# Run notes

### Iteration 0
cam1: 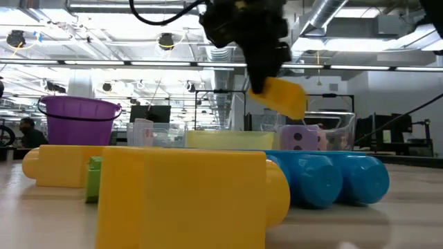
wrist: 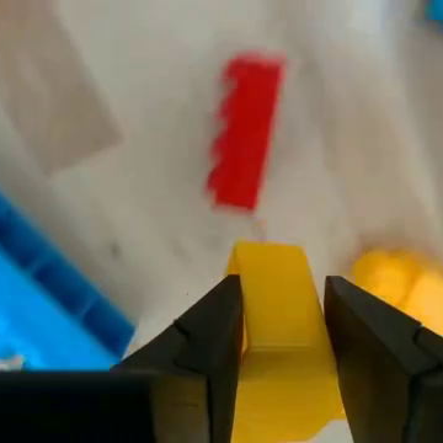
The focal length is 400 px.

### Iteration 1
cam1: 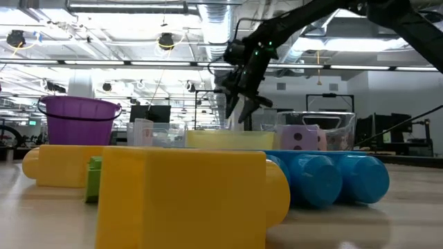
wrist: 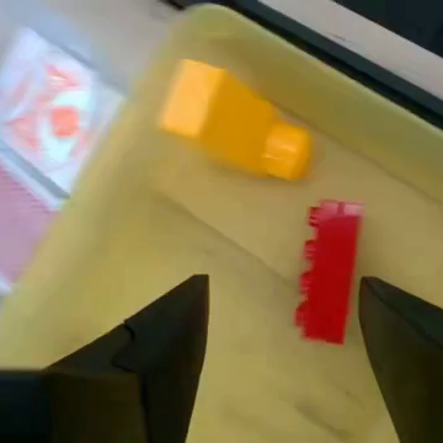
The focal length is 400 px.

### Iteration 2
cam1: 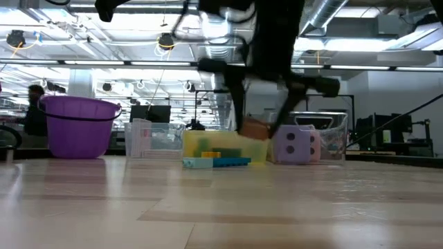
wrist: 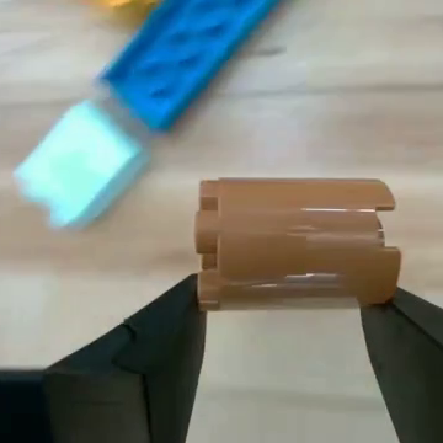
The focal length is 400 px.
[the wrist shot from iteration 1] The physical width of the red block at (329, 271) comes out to 2.1cm.
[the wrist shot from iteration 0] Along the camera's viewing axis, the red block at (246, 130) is 16.4cm out.
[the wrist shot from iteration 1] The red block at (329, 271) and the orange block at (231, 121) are 7.8cm apart.
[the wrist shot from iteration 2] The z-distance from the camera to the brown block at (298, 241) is 8.4cm.
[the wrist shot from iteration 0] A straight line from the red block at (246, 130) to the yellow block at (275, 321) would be 9.5cm long.
